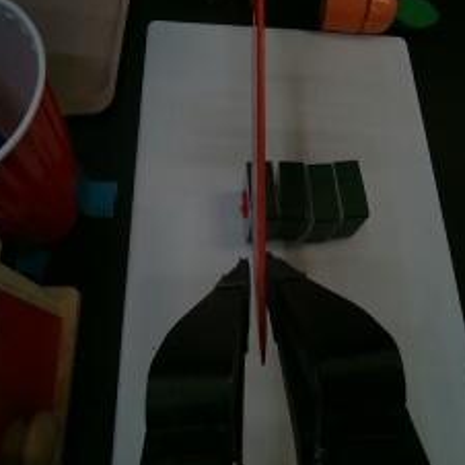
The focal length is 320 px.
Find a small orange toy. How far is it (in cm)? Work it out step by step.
Pixel: (356, 3)
Edge pixels: (322, 8), (396, 8)
Size in the image = 396 - 322 = 74 px
True size ~ 7.6 cm
Distance = focal length * true size / size in the image = 320 * 7.6 / 74 = 32.9 cm
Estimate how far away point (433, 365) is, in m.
0.232
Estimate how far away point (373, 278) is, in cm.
25.0
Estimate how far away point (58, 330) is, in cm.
21.9
